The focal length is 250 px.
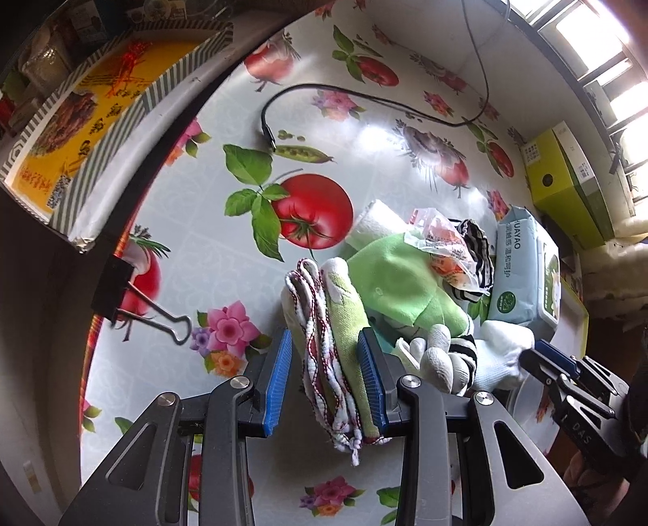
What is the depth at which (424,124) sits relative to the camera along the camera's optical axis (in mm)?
258

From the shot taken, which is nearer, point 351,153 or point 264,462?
point 264,462

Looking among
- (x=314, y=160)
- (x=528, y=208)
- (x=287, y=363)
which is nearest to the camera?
(x=287, y=363)

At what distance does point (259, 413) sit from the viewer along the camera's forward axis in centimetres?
6.9

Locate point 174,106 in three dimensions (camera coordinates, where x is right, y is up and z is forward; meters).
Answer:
(-0.161, 0.180, 0.190)

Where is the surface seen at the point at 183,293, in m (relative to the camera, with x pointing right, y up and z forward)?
(-0.102, -0.016, 0.162)

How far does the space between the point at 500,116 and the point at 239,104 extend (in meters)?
0.492

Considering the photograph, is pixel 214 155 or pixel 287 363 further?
pixel 214 155

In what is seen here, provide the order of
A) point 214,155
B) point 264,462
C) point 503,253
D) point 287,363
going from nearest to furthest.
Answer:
1. point 287,363
2. point 264,462
3. point 214,155
4. point 503,253

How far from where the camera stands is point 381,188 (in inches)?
8.59

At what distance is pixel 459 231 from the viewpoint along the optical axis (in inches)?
7.47

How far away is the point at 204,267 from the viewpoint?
16.9cm

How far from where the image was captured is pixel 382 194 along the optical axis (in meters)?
0.218

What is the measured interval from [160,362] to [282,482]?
141 millimetres

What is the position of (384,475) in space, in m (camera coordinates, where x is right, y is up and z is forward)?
(0.059, -0.195, 0.173)

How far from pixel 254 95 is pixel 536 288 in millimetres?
339

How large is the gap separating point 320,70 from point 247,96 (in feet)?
0.353

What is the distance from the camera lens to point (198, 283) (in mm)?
166

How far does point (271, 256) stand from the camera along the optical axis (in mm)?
184

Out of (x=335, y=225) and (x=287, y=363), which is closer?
(x=287, y=363)

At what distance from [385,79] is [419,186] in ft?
0.584

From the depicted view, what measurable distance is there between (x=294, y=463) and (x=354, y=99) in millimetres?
367

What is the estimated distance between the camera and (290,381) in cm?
17.2
